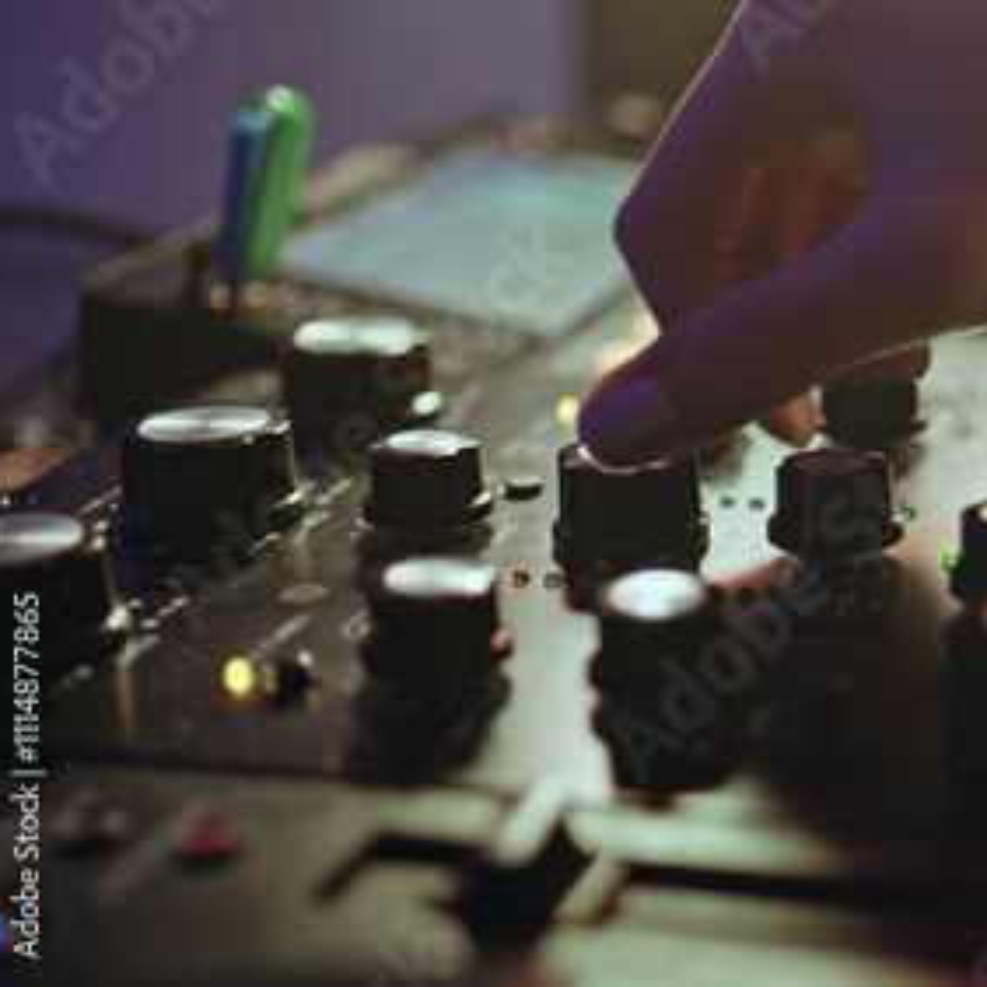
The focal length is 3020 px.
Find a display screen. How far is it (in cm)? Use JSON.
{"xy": [481, 239], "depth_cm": 84.4}
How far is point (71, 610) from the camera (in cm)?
57.1
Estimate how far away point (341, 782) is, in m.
0.54
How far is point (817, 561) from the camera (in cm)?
60.5
